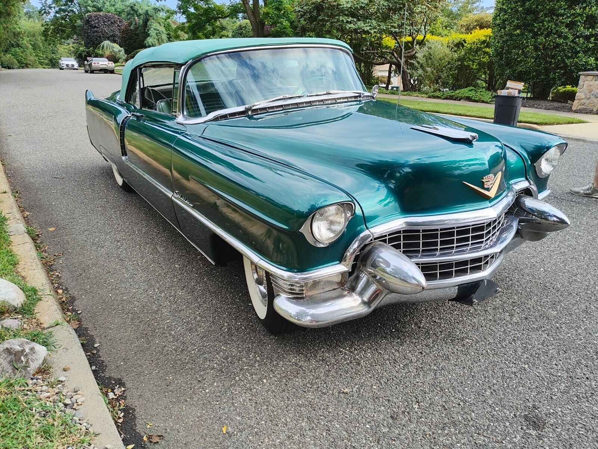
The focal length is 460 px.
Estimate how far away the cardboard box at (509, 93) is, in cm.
693.0
